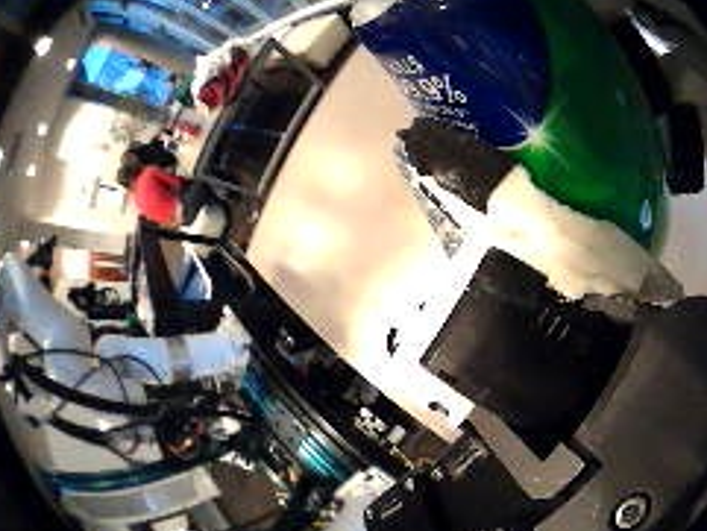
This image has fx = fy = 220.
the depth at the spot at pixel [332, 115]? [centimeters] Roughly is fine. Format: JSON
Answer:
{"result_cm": 46}
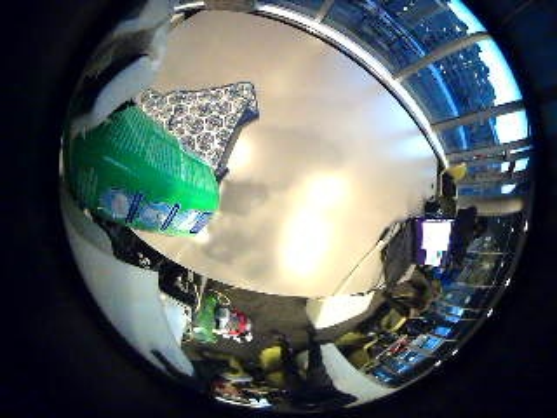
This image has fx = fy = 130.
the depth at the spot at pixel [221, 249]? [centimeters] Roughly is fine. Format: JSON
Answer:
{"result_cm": 26}
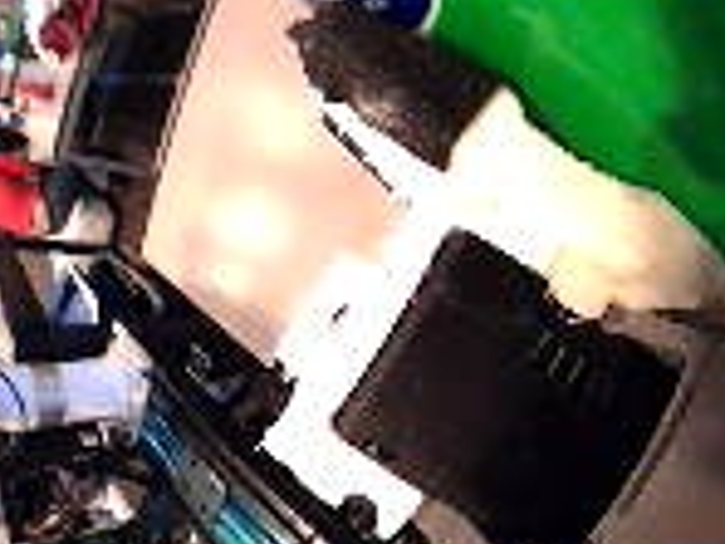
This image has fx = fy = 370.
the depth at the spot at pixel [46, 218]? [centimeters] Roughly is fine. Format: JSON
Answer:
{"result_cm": 156}
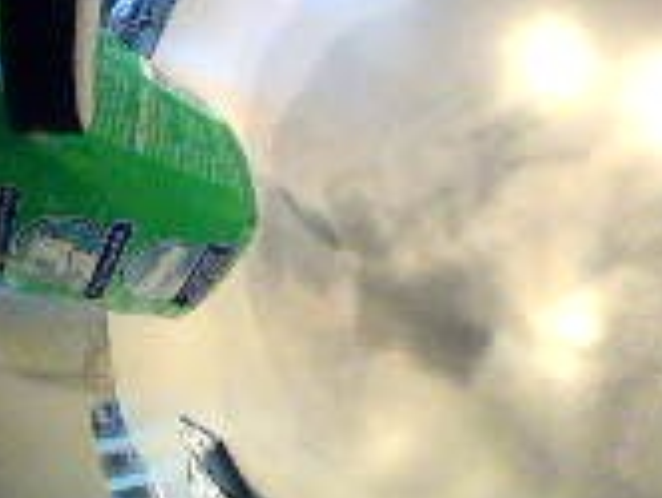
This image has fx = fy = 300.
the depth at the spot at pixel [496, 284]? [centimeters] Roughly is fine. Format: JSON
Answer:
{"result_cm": 12}
